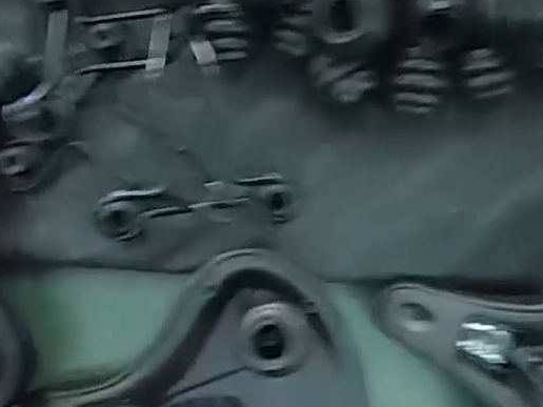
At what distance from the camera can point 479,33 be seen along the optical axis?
47.8cm

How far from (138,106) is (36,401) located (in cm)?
24.6

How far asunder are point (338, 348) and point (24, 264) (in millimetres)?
260

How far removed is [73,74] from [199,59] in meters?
0.112

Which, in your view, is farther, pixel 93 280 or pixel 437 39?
pixel 93 280

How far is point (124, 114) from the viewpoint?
1.698ft

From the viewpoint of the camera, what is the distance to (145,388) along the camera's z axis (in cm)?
46.3

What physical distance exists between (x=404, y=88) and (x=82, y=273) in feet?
1.007

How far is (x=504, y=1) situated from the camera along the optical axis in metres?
0.460

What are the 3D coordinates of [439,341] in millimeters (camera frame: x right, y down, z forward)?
(117, 97, 472)

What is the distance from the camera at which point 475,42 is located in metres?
0.485

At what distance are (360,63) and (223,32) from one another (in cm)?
10.7

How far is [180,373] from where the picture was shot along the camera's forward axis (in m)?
0.470

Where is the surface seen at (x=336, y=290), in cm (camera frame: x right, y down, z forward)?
(5.0, 6.8, 51.4)

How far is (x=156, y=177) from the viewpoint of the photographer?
20.68 inches

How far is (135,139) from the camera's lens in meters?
0.521

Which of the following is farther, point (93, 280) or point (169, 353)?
point (93, 280)

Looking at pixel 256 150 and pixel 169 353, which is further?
pixel 256 150

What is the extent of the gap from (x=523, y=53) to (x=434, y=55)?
0.226 ft

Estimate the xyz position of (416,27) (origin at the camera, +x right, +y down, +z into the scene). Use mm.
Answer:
(103, -127, 481)

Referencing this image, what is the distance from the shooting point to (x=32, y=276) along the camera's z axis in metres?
0.518
